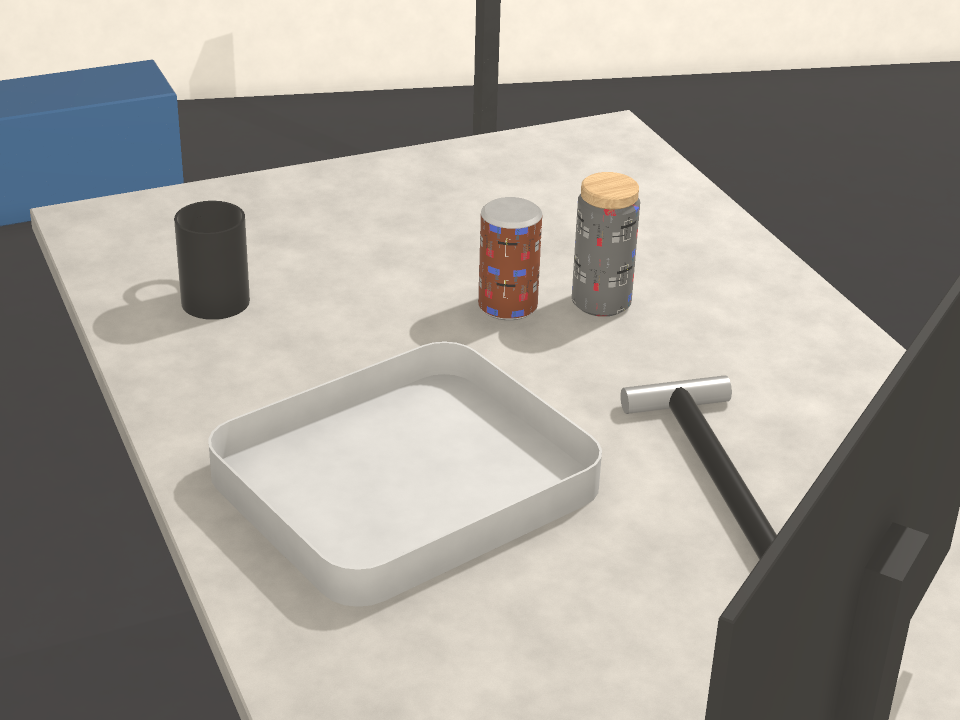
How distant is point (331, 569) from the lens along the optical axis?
144.4 centimetres

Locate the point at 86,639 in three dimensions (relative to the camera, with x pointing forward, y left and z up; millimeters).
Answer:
(2466, 574, -408)

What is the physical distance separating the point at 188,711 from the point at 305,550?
0.972m

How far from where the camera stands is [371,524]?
5.077ft

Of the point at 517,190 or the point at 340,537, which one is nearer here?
the point at 340,537

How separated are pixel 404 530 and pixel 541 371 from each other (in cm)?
30.2

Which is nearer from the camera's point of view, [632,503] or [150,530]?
[632,503]

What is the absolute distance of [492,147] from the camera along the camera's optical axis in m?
2.211

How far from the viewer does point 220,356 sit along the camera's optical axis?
1.780 metres

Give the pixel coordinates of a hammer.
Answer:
(706,444)

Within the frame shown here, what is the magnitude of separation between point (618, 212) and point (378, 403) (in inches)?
13.00

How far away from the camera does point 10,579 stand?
2572 mm

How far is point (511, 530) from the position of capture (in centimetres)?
153.1

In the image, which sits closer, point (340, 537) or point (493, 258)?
point (340, 537)

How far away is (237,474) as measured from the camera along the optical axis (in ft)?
5.058

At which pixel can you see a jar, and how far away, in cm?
(605, 244), 180.9 cm

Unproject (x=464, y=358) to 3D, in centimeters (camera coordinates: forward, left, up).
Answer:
(173.9, 1.6, 0.2)

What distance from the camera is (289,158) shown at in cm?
378.0

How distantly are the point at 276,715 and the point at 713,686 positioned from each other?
57.9 cm
